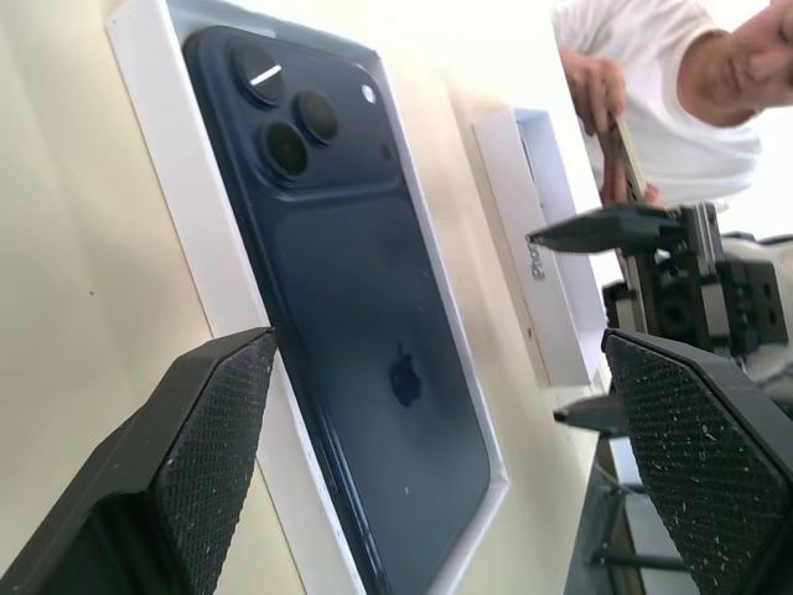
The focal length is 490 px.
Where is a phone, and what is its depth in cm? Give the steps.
Location: (301, 135)
Edges: (271, 38), (439, 568)
Size in pixels = √((439 − 271)² + (568 − 38)²) = 556 px
True size ≈ 17.3 cm
Distance from the camera = focal length × true size ÷ size in pixels = 490 × 17.3 ÷ 556 = 15.2 cm
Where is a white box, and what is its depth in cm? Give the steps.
Location: (518, 143)
Edges: (509, 109), (590, 381)
Size in pixels = √((590 − 509)² + (381 − 109)²) = 284 px
True size ≈ 20.2 cm
Distance from the camera = focal length × true size ÷ size in pixels = 490 × 20.2 ÷ 284 = 34.9 cm
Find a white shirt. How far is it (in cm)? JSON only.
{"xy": [692, 160], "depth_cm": 87.2}
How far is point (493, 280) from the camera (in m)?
0.309
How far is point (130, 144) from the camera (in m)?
0.124
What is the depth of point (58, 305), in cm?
10.3
